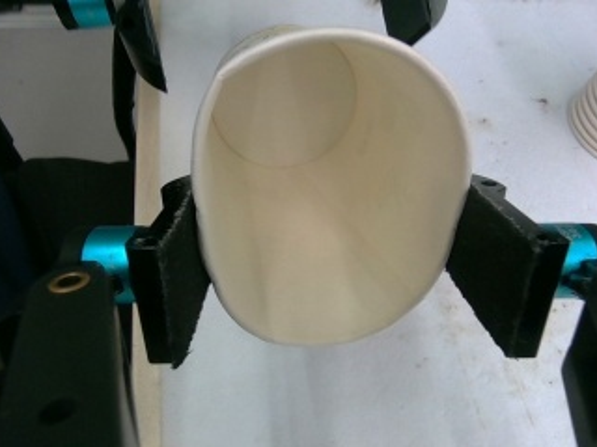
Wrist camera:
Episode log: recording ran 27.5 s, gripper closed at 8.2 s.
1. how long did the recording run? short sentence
The recording ran for 27.5 s.
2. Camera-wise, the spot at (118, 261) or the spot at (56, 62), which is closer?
spot at (118, 261)
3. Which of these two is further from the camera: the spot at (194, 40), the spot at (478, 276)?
spot at (194, 40)
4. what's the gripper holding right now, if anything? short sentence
It's holding a white cup between its two black fingers.
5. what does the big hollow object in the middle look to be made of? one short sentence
It looks to be made of paper.
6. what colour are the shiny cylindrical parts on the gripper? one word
Teal
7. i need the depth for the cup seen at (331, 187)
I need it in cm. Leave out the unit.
14.0
